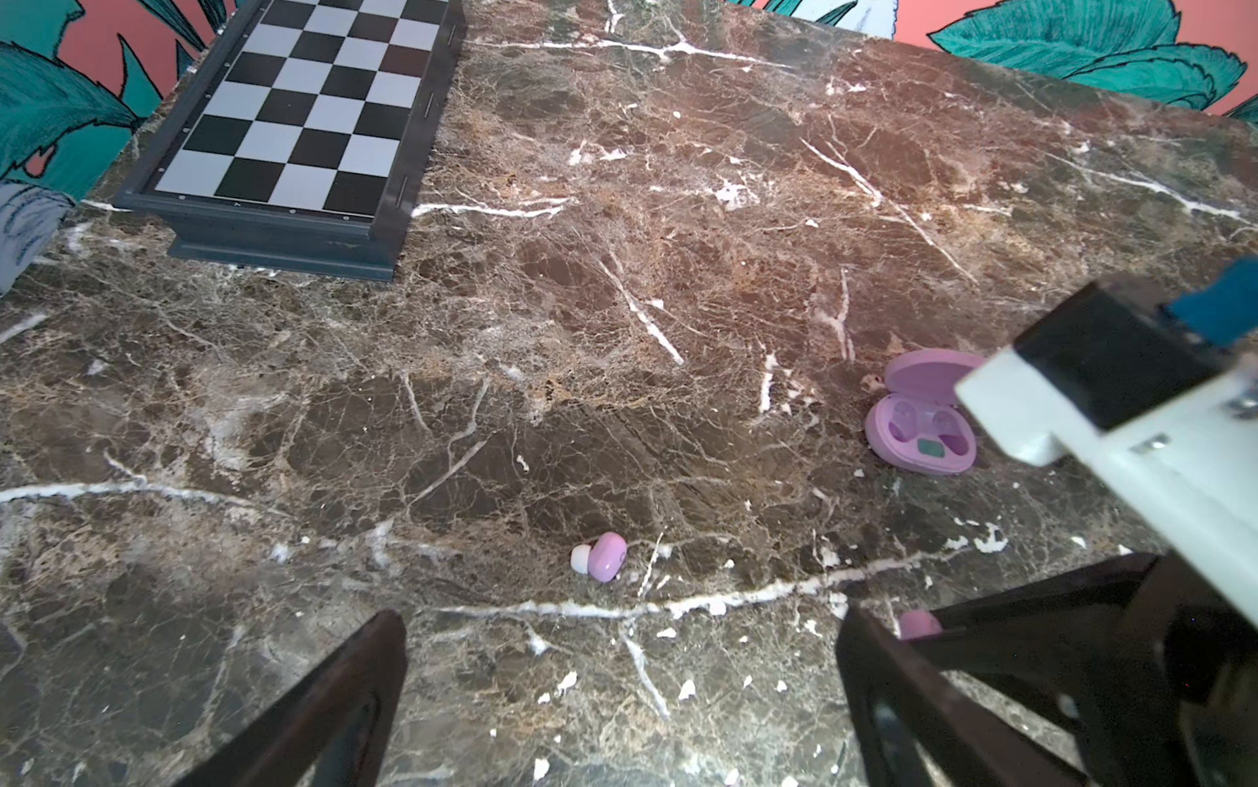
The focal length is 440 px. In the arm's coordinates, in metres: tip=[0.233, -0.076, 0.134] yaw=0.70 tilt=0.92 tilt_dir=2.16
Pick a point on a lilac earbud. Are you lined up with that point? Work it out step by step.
Lilac earbud: pixel (600, 561)
Where the gripper would land if it went straight down: (573, 621)
Error right in the picture ≈ 0.011 m
Error up in the picture ≈ 0.024 m
Picture right, in the arm's axes = (cos(yaw), sin(yaw)) = (cos(0.70), sin(0.70)) = (0.765, 0.644)
Picture up, in the arm's axes = (-sin(yaw), cos(yaw)) = (-0.644, 0.765)
Move = error right × picture right + error up × picture up = 0.011 × (0.765, 0.644) + 0.024 × (-0.644, 0.765) = (-0.007, 0.025) m
New position = tip + move = (0.233, -0.076) + (-0.007, 0.025) = (0.226, -0.051) m
Length of the move = √((-0.007)² + 0.025²) = 0.026 m
Lined up (within 0.02 m)? 0.026 ≥ 0.02, so no
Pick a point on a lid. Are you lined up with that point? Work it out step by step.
Lid: pixel (924, 375)
Where the gripper would land if it went straight down: (573, 621)
Error right in the picture ≈ 0.184 m
Error up in the picture ≈ 0.110 m
Picture right, in the arm's axes = (cos(yaw), sin(yaw)) = (cos(0.70), sin(0.70)) = (0.765, 0.644)
Picture up, in the arm's axes = (-sin(yaw), cos(yaw)) = (-0.644, 0.765)
Move = error right × picture right + error up × picture up = 0.184 × (0.765, 0.644) + 0.110 × (-0.644, 0.765) = (0.070, 0.203) m
New position = tip + move = (0.233, -0.076) + (0.070, 0.203) = (0.303, 0.127) m
Length of the move = √(0.070² + 0.203²) = 0.215 m
Lined up (within 0.02 m)? 0.215 ≥ 0.02, so no
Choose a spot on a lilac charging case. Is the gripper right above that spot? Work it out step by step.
Lilac charging case: pixel (919, 433)
Where the gripper would land if it went straight down: (573, 621)
Error right in the picture ≈ 0.193 m
Error up in the picture ≈ 0.087 m
Picture right, in the arm's axes = (cos(yaw), sin(yaw)) = (cos(0.70), sin(0.70)) = (0.765, 0.644)
Picture up, in the arm's axes = (-sin(yaw), cos(yaw)) = (-0.644, 0.765)
Move = error right × picture right + error up × picture up = 0.193 × (0.765, 0.644) + 0.087 × (-0.644, 0.765) = (0.092, 0.191) m
New position = tip + move = (0.233, -0.076) + (0.092, 0.191) = (0.325, 0.115) m
Length of the move = √(0.092² + 0.191²) = 0.212 m
Lined up (within 0.02 m)? 0.212 ≥ 0.02, so no
